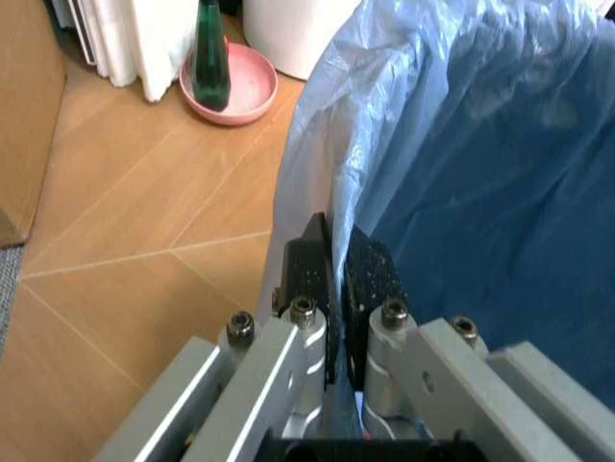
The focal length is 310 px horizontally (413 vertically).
Which is further into the scene, the spot at pixel <244, 282> or the spot at pixel <351, 354>?
spot at pixel <244, 282>
What is the distance between the spot at pixel <351, 354> and the spot at pixel <288, 290>, measured point to point, in millimetres?
25
Q: distance between the spot at pixel <199, 247> and the spot at pixel <40, 188>, in millimetres?
264
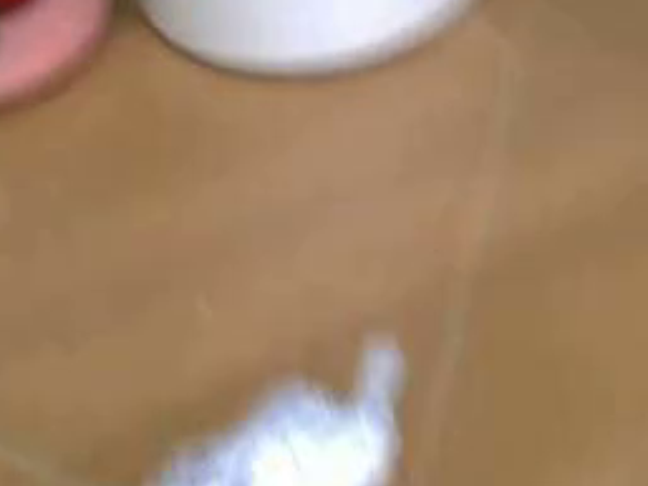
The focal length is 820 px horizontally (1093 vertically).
Which is further into the scene, the spot at pixel <361, 172> or the spot at pixel <639, 348>?
spot at pixel <361, 172>
What is the distance between the spot at pixel <639, 348> and the spot at pixel <225, 343>, measured point to point, in millimetres?
250
Q: distance between the spot at pixel <46, 185> and the spot at pixel <477, 215>, in millimetres?
334
